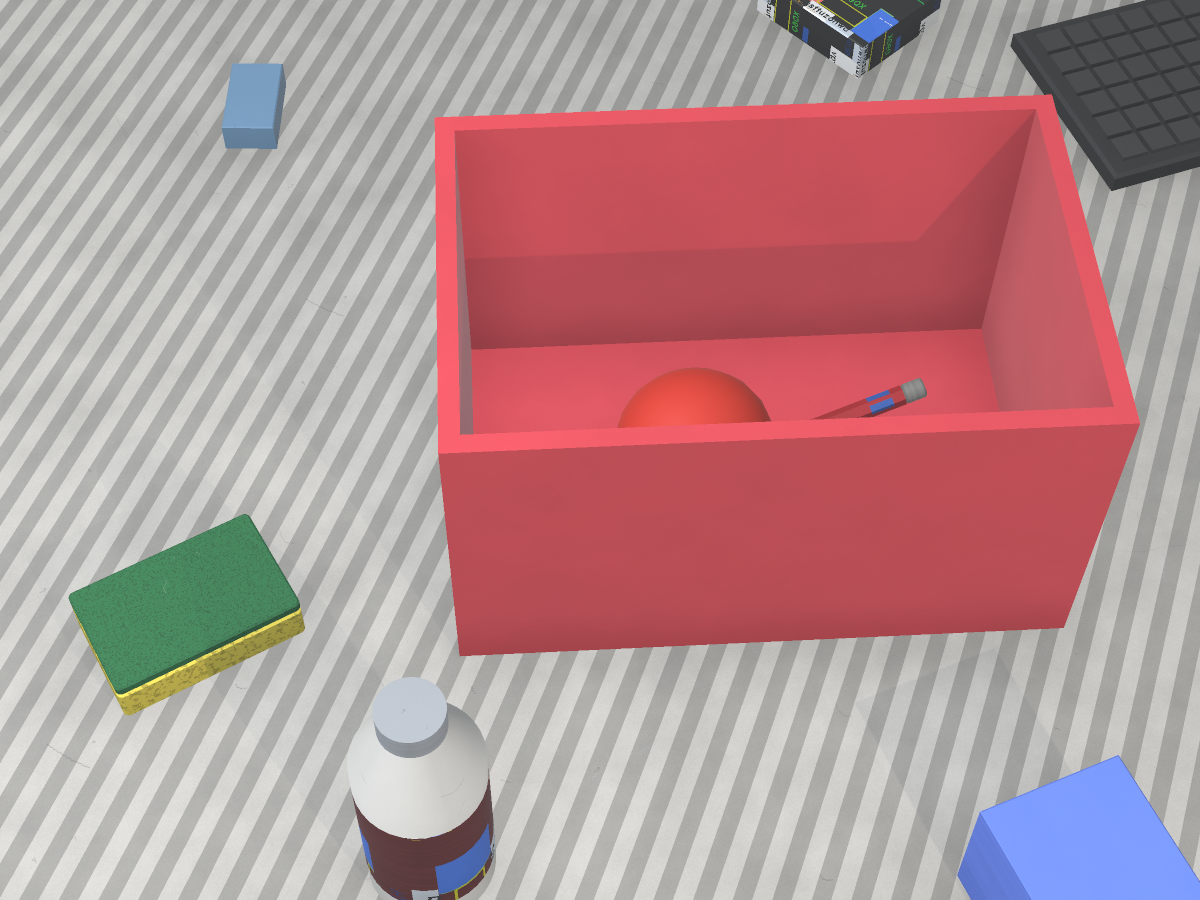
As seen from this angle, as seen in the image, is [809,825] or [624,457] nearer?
[624,457]

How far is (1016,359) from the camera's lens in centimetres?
102.3

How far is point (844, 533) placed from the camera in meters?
0.909

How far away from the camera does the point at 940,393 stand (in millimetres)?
1072

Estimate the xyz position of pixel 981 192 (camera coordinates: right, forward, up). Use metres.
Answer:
(0.193, 1.009, 0.131)

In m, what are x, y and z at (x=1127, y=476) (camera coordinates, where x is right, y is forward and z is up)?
(0.277, 1.044, -0.014)

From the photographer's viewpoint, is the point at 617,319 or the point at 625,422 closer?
the point at 625,422

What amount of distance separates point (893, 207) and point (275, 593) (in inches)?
14.41

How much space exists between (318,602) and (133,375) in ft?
0.599

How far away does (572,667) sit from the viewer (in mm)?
975

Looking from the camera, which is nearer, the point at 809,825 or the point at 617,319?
the point at 809,825

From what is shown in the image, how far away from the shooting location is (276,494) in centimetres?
103.5

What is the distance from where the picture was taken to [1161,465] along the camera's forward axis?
1.048m

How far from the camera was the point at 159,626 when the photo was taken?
3.137 ft

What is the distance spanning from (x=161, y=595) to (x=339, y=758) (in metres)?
0.119

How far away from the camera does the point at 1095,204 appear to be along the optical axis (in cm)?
115.8

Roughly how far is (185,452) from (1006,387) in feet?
1.423

